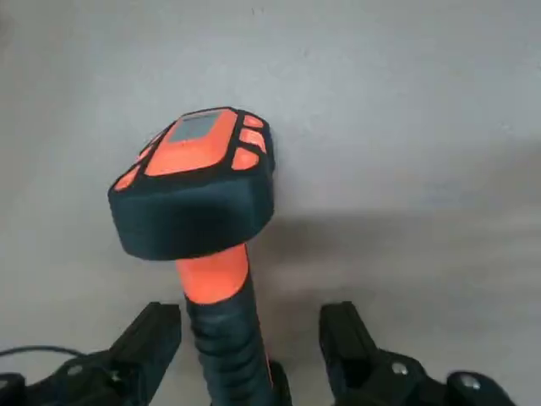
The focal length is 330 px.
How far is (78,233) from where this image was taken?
214 millimetres

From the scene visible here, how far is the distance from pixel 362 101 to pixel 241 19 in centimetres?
8.9

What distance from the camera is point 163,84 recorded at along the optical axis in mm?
202

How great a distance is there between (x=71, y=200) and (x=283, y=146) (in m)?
0.142

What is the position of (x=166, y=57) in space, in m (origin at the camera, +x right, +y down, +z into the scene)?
(-0.066, -0.091, 0.200)

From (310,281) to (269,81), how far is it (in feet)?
0.427

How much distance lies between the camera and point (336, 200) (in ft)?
0.688

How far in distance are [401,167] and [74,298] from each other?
0.233 metres

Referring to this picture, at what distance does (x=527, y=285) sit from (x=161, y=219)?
0.236 metres

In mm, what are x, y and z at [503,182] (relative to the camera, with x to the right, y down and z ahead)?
(147, -15, 207)

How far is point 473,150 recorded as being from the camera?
20.5 cm

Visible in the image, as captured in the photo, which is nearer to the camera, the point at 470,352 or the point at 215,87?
the point at 215,87

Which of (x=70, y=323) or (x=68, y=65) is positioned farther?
(x=70, y=323)

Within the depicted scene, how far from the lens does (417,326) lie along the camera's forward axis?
220 mm

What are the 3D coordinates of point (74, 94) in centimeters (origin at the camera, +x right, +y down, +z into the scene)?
(-12.4, -7.0, 20.3)

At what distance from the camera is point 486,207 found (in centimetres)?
20.9

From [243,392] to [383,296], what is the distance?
111mm

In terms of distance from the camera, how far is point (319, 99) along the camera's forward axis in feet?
0.662

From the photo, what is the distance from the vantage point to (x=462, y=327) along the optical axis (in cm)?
22.0

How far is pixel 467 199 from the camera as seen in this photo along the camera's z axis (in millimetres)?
209
